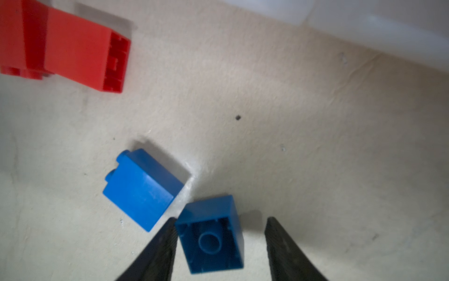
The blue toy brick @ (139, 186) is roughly 4cm across.
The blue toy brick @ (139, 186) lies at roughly 10cm from the camera.
